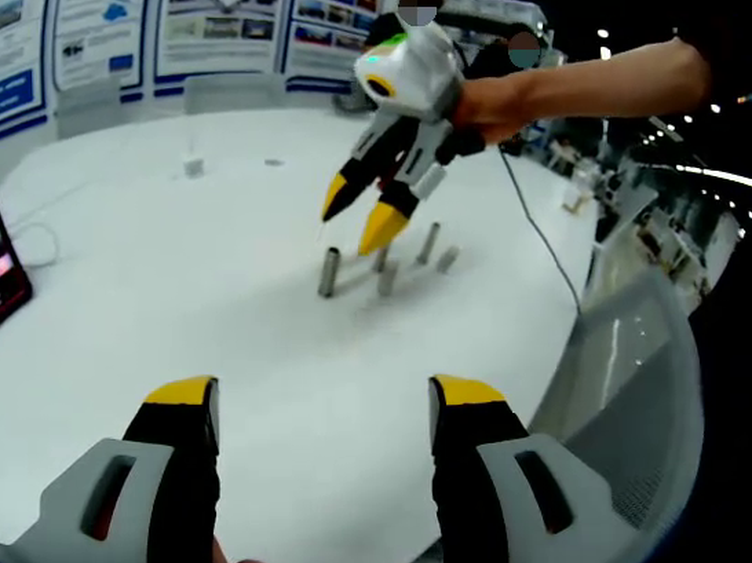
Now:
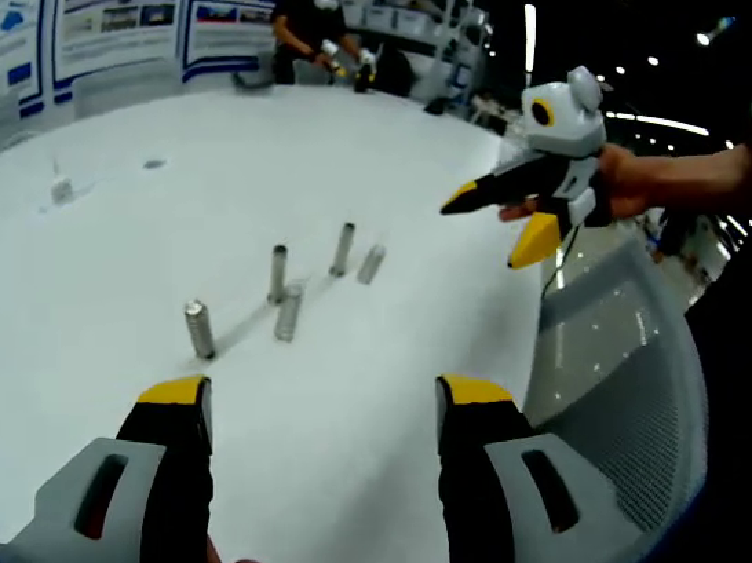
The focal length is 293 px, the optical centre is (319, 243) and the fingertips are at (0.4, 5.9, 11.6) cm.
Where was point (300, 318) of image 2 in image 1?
[391, 289]
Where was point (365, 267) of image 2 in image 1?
[441, 263]
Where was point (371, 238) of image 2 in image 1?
[450, 239]
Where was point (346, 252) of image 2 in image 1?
[431, 246]
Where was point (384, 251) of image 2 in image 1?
[458, 252]
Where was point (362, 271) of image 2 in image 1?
[439, 265]
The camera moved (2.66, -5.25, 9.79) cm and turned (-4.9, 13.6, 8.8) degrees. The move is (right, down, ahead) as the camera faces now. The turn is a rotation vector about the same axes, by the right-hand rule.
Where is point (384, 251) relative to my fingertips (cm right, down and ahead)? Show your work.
Same point in image 1: (458, 252)
Lens distortion: small
Corrected for the turn = (458, 252) rotated by (4.9, -13.6, -8.8) degrees = (379, 212)
Parallax in y = 212 - 251 = -39 px
Pixels from centre = 212 - 243 = -31 px
Depth = (focal length · move down - pixels from centre · move ahead) / parallax = (293 · (-5.25) - (-31) · 9.79) / (-39) = (-1538.25 - (-303.49)) / (-39) = -1234.76 / (-39) = 31.7 cm
Right of the camera ≈ 7.2 cm
Down from the camera ≈ 0.8 cm
Offset = (right, down, depth) - fingertips = (7.2, 0.8, 31.7) - (0.4, 5.9, 11.6) = (6.8, -5.1, 20.1) cm
Would the fingertips close on that exact spot? no
